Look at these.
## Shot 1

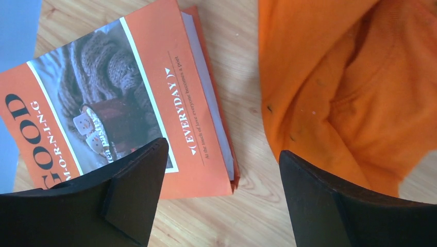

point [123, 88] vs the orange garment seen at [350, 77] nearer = orange garment seen at [350, 77]
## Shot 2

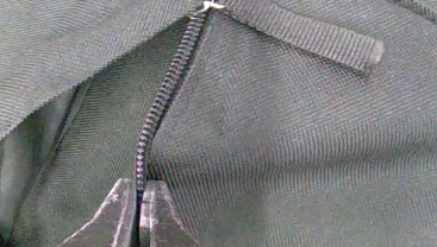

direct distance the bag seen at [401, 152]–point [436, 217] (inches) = 1.1
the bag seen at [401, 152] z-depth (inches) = 7.6
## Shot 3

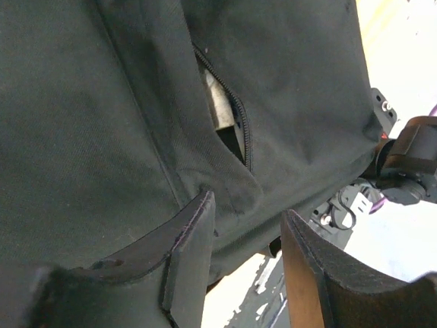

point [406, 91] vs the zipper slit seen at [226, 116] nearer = zipper slit seen at [226, 116]
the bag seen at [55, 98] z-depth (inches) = 7.7
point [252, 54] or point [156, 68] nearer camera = point [156, 68]
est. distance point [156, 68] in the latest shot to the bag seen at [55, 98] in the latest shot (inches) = 2.3
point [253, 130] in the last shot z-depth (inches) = 8.6
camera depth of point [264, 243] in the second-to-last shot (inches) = 7.6
